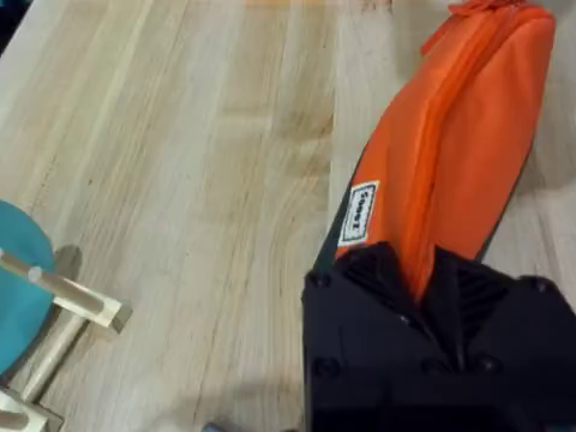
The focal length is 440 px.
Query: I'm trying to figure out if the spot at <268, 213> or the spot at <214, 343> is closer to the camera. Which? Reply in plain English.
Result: The spot at <214, 343> is closer to the camera.
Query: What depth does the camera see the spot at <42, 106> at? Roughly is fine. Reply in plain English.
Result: 373 mm or so.
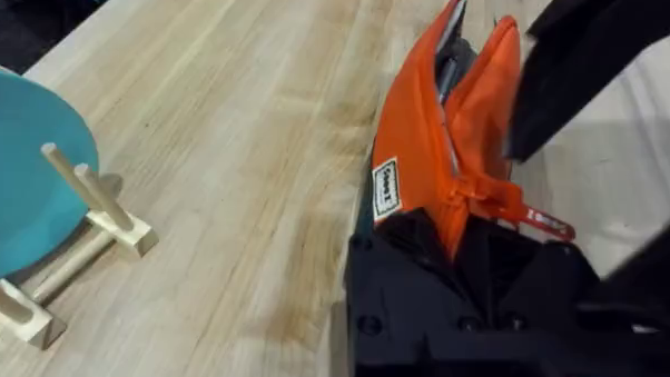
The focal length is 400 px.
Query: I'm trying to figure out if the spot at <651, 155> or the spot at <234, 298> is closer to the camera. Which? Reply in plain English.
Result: The spot at <234, 298> is closer to the camera.
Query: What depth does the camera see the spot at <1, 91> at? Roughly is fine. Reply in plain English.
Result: 198 mm or so.
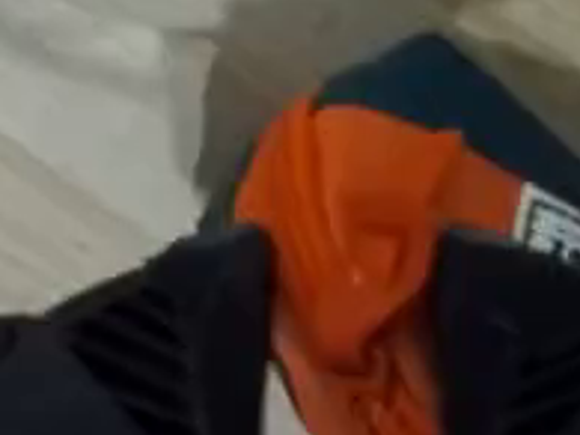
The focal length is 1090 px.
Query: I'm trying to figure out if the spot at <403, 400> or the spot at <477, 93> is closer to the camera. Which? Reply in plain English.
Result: The spot at <403, 400> is closer to the camera.
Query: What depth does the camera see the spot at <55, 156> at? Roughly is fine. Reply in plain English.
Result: 261 mm or so.
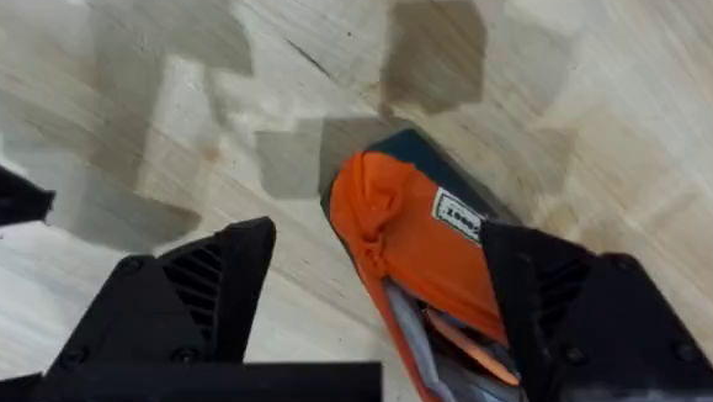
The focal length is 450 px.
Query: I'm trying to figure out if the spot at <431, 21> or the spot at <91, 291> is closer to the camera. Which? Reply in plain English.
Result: The spot at <431, 21> is closer to the camera.
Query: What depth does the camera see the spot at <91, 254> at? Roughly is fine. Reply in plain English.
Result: 316 mm or so.
